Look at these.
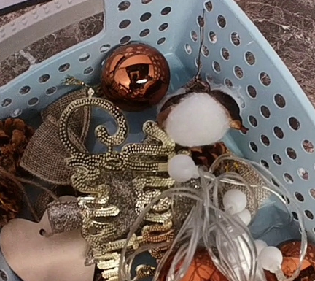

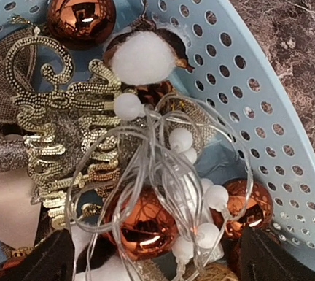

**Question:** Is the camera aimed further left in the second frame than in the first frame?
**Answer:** No.

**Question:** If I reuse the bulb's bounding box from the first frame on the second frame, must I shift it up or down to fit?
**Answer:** Up.

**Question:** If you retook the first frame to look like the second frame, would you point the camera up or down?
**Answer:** Down.

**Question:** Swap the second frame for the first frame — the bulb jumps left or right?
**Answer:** Right.

